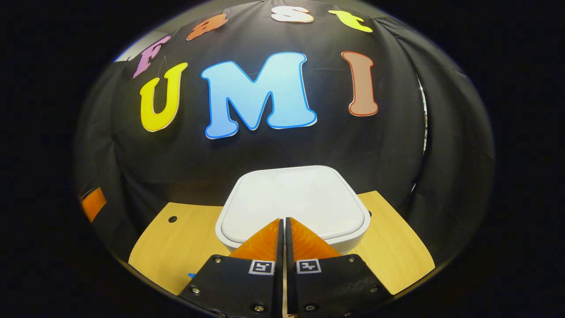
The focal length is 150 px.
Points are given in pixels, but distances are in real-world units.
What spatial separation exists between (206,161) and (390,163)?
76.2 cm

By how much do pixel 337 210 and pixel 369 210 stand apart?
44.6 cm

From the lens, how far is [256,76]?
0.345m

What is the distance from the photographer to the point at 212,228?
441mm

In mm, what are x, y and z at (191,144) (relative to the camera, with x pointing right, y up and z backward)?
(-325, 76, -421)

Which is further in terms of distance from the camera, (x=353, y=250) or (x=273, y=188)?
(x=353, y=250)

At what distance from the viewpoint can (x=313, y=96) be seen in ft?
1.262

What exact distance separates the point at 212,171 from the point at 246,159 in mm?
148

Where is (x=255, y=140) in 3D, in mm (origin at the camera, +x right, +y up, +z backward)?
(-86, 78, -424)

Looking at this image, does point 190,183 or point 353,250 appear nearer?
point 353,250

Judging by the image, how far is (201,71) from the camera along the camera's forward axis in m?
0.323

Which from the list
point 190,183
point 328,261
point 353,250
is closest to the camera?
point 328,261

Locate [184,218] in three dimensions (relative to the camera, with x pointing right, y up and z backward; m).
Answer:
(-0.448, -0.285, -0.477)

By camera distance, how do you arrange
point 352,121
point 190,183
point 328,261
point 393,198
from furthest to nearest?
1. point 393,198
2. point 190,183
3. point 352,121
4. point 328,261

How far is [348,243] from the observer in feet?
0.408

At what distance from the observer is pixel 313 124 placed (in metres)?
0.420

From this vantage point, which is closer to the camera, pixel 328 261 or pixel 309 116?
pixel 328 261

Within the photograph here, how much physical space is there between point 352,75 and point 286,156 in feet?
1.322

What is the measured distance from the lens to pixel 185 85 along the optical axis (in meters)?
0.336

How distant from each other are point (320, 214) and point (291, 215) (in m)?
0.036

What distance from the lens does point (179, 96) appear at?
0.349m

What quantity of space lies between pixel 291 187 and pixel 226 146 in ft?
0.989

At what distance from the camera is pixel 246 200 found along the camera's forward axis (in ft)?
0.669
